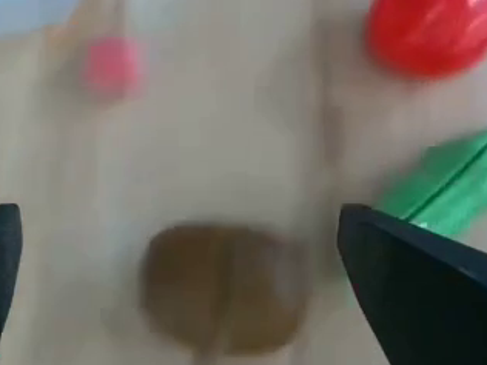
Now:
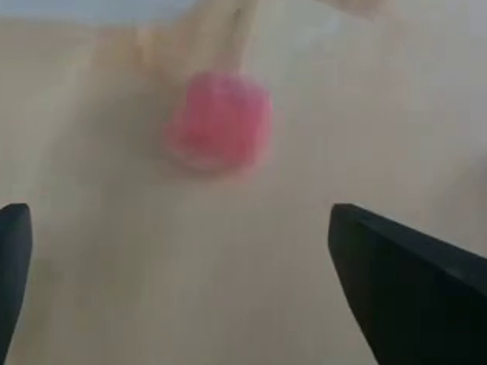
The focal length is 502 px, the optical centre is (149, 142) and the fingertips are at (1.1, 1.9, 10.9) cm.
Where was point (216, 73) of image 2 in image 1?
[112, 35]
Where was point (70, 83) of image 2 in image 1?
[29, 66]
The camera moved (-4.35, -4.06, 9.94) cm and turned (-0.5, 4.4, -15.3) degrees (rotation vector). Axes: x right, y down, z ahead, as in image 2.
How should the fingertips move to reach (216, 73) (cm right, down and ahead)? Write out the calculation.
Match in image 1: (112, 35)
Lens distortion: small
Without the rotation = (112, 35) rotated by (0.5, -4.4, 15.3) degrees = (104, 19)
Parallax in x = 104 - 216 = -112 px
Pixels from centre = 104 - 149 = -45 px
Depth = (focal length * move right - pixels from centre * move ahead) / parallax = (502 * (-4.35) - (-45) * 9.94) / (-112) = (-2183.7 - (-447.3)) / (-112) = -1736.4 / (-112) = 15.5 cm
Right of the camera = (x - centre x) * depth / focal length = (216 - 149) * 15.5 / 502 = 2.1 cm
Down from the camera = (y - centre y) * depth / focal length = (73 - 142) * 15.5 / 502 = -2.1 cm
Offset = (right, down, depth) - fingertips = (2.1, -2.1, 15.5) - (1.1, 1.9, 10.9) = (1.0, -4.0, 4.6) cm
Would the fingertips close on that exact spot? no
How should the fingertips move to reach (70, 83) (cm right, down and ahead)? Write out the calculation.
Match in image 1: (29, 66)
Lens distortion: small
Without the rotation = (29, 66) rotated by (0.5, -4.4, 15.3) degrees = (13, 25)
Parallax in y = 25 - 83 = -58 px
Pixels from centre = 25 - 142 = -117 px
Depth = (focal length * move down - pixels from centre * move ahead) / parallax = (502 * (-4.06) - (-117) * 9.94) / (-58) = (-2038.12 - (-1162.98)) / (-58) = -875.14 / (-58) = 15.1 cm
Right of the camera = (x - centre x) * depth / focal length = (70 - 149) * 15.1 / 502 = -2.4 cm
Down from the camera = (y - centre y) * depth / focal length = (83 - 142) * 15.1 / 502 = -1.8 cm
Offset = (right, down, depth) - fingertips = (-2.4, -1.8, 15.1) - (1.1, 1.9, 10.9) = (-3.5, -3.7, 4.2) cm
Would the fingertips close on that exact spot? no
